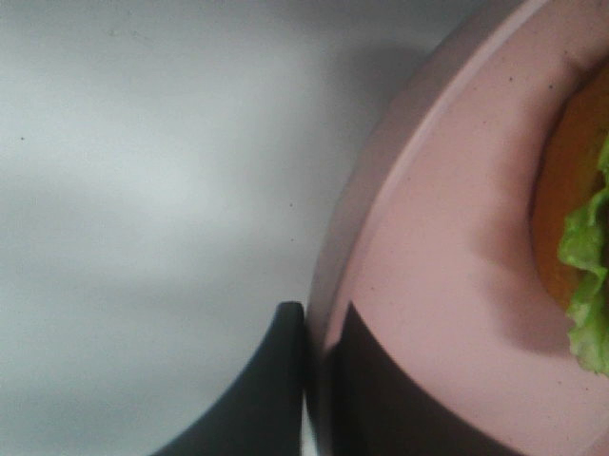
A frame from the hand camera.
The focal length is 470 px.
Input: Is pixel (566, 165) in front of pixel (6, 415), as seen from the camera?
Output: Yep.
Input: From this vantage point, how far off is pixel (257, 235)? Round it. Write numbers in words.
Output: Twenty-one centimetres.
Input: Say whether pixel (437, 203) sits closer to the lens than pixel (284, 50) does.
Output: Yep.
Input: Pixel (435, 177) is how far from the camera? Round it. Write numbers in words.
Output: Twelve centimetres.
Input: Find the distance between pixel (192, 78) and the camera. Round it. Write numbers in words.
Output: Eighteen centimetres.
